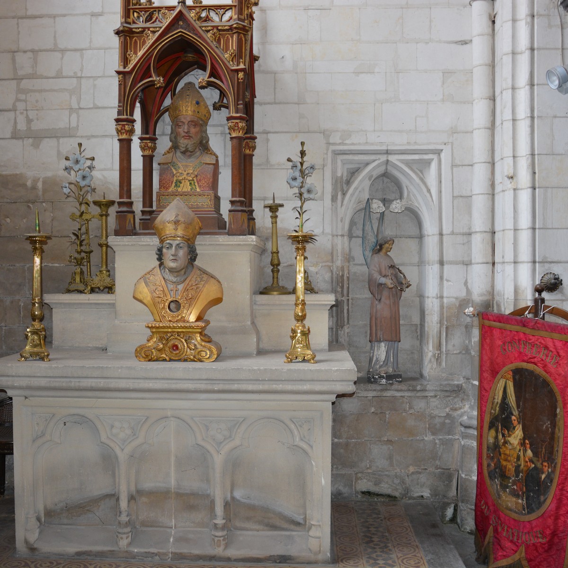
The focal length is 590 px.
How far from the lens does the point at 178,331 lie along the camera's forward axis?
3891mm

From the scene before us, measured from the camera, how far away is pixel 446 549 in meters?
4.15

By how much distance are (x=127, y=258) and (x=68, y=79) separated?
208cm

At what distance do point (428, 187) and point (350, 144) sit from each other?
0.80 metres

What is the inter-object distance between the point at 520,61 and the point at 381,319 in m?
2.33

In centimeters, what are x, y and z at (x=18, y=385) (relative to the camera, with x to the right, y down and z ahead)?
(-167, 64, 371)

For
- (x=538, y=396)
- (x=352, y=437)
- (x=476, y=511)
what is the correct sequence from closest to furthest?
1. (x=538, y=396)
2. (x=476, y=511)
3. (x=352, y=437)

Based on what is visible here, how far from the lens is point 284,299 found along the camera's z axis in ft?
14.5

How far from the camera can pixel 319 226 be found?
5215mm

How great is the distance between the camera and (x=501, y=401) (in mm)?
4008

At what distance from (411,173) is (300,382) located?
2481mm

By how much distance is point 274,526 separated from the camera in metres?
3.89

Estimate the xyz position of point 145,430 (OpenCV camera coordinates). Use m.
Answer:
(-0.90, 0.95, 3.84)

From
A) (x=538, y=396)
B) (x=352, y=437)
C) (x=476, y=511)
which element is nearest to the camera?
(x=538, y=396)

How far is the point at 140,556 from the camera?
12.5 ft

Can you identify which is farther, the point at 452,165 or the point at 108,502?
the point at 452,165

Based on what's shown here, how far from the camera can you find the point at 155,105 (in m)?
4.89

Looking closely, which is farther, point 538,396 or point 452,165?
point 452,165

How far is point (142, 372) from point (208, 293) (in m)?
0.68

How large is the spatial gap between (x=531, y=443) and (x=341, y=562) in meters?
1.42

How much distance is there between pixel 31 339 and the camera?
13.1 ft

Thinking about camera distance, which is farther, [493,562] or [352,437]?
[352,437]

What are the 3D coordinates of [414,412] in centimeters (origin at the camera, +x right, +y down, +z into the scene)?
(114, 112, 514)
